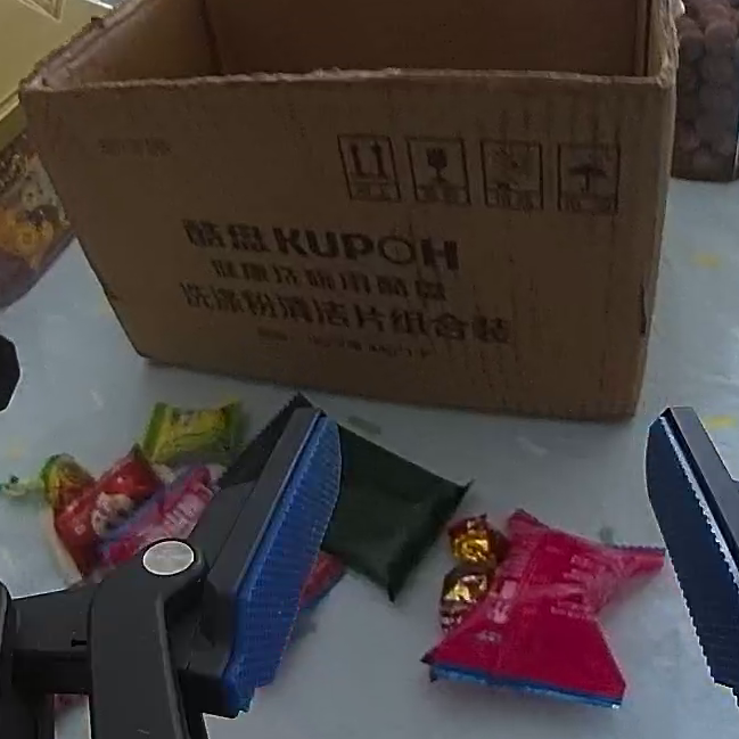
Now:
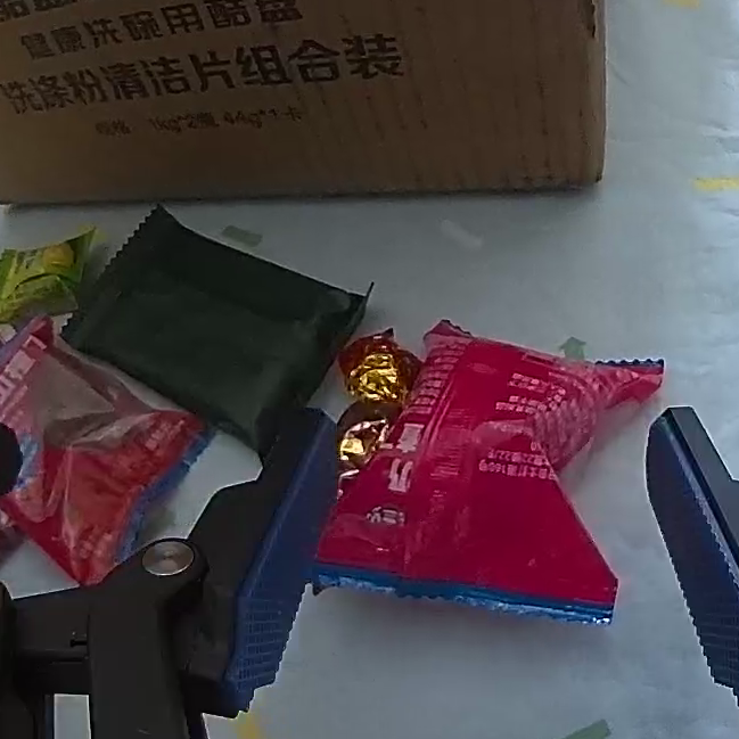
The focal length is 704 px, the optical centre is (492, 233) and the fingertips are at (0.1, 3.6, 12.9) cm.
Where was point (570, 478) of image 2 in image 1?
[602, 619]
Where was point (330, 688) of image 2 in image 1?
out of view
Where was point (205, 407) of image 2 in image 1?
[345, 554]
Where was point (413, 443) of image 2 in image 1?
[510, 593]
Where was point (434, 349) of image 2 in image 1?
[518, 532]
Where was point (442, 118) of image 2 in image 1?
[531, 372]
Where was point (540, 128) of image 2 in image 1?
[598, 384]
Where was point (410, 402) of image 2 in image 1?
[504, 567]
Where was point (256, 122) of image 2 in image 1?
[393, 354]
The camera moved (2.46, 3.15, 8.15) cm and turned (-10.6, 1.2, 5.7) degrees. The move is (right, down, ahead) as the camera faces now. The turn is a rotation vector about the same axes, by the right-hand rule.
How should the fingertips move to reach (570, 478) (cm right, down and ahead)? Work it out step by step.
Same point in image 1: (602, 619)
Lens distortion: too large to triangulate
Depth by eye ≈ 15.0 cm
Right of the camera ≈ 1.7 cm
Down from the camera ≈ 5.5 cm
Offset = (right, down, depth) - fingertips = (1.7, 5.5, 15.0) - (0.1, 3.6, 12.9) = (1.6, 1.9, 2.1) cm
Between the fingers? no
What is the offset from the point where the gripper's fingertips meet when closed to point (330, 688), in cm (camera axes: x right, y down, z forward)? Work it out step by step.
Same point in image 1: out of view, so can't triangulate
Depth by eye ≈ 12.3 cm
Right of the camera ≈ -3.4 cm
Down from the camera ≈ 9.6 cm
Offset = (right, down, depth) - fingertips = (-3.4, 9.6, 12.3) - (0.1, 3.6, 12.9) = (-3.5, 6.0, -0.6) cm
Between the fingers? no
